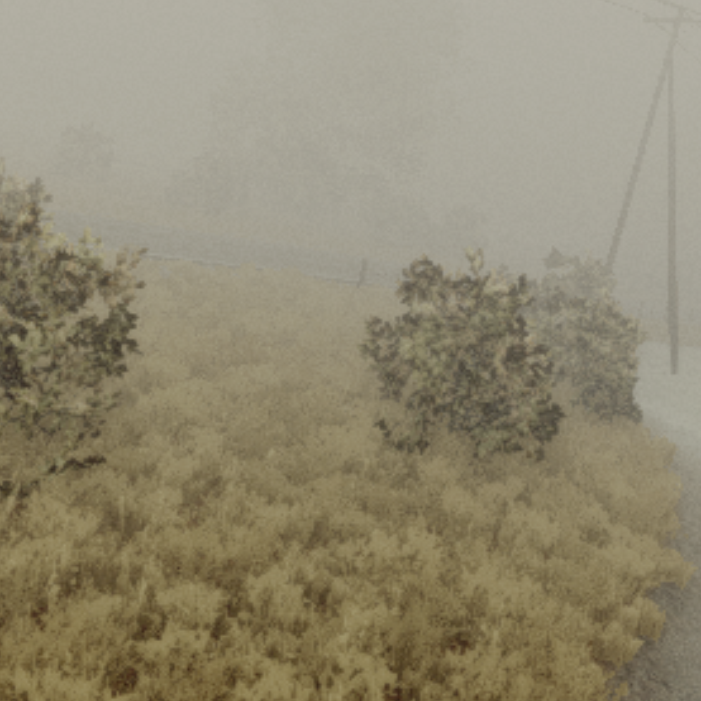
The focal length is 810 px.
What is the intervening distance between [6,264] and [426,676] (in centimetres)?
536

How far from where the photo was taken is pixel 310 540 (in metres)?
8.84

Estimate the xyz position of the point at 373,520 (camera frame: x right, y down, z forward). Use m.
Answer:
(0.30, 1.65, 8.91)

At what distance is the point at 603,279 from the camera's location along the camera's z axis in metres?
25.9

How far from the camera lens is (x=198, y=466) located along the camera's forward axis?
935 cm

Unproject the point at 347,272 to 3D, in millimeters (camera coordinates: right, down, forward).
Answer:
(13, -3024, 29970)

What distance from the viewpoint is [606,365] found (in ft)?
52.0

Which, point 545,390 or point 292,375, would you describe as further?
point 292,375

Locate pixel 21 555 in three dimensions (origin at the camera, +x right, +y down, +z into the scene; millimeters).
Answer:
(-2302, 1372, 6604)

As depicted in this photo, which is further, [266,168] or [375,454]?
[266,168]

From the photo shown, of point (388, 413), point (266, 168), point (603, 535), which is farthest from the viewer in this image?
point (266, 168)

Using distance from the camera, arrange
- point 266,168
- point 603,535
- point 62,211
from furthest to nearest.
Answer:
point 266,168
point 62,211
point 603,535

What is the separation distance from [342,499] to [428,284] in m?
3.52

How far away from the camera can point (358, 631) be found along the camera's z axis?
23.0 ft

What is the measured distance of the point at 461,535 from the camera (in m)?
9.55

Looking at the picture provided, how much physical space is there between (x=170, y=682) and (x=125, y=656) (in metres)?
0.42

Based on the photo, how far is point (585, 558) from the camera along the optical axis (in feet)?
30.7

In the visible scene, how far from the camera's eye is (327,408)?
12064mm

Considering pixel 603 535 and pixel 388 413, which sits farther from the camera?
pixel 388 413
